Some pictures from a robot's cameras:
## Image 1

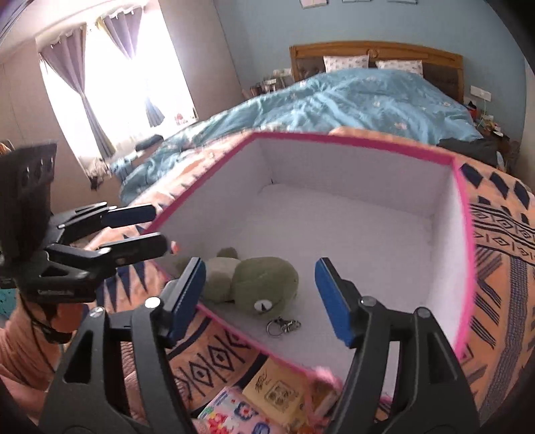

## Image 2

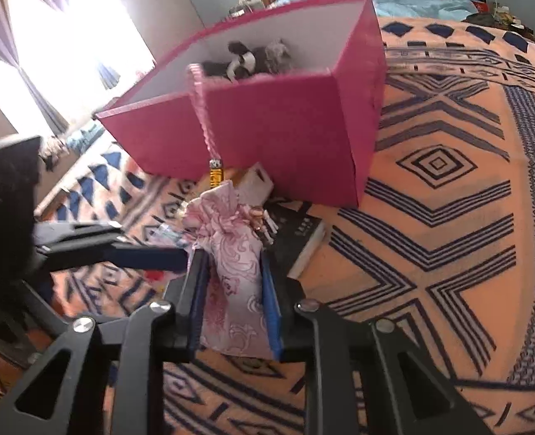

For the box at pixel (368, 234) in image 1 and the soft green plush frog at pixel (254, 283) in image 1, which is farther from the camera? The box, it's more distant.
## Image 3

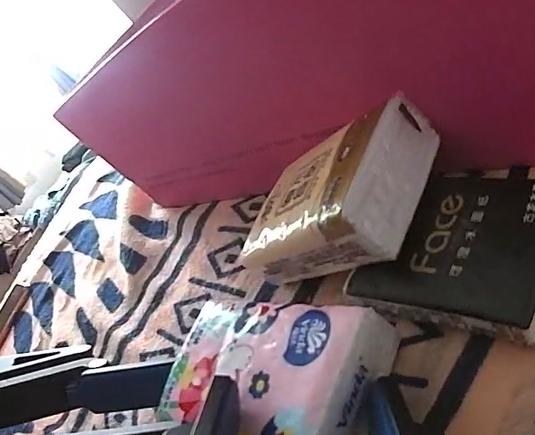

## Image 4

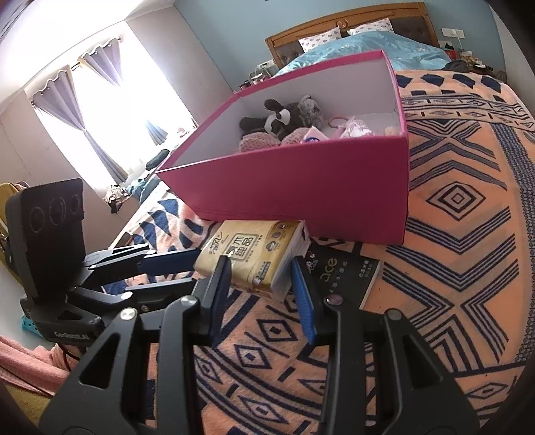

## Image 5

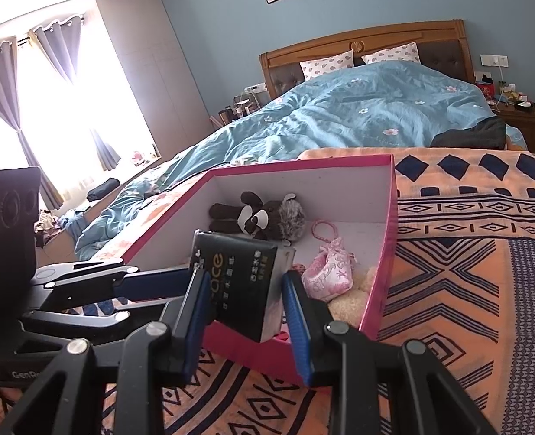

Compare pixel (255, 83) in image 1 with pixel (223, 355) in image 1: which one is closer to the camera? Pixel (223, 355) in image 1.
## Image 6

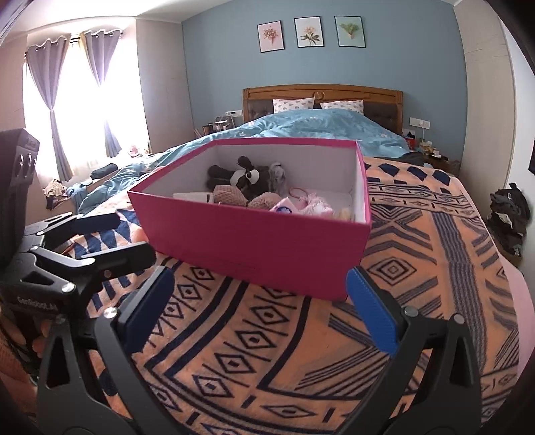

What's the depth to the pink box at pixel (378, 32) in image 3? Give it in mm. That's 125 mm.
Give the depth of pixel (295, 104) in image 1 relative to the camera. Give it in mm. 1144 mm or so.
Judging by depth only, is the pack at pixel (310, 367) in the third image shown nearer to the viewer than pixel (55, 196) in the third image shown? yes
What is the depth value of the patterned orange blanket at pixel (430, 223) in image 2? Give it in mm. Roughly 150 mm from the viewpoint.
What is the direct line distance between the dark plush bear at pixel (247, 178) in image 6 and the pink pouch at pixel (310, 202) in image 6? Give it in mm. ~135 mm
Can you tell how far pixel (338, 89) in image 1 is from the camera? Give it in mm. The depth is 1095 mm.
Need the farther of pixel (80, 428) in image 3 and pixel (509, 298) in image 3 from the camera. Pixel (80, 428) in image 3, it's more distant.
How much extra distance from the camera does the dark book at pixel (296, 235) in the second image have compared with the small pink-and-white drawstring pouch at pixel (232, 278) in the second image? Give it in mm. The dark book at pixel (296, 235) in the second image is 52 mm farther back.
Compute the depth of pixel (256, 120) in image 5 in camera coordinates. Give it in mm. Pixel (256, 120) in image 5 sits about 1519 mm away.
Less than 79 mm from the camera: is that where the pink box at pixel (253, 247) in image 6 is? no
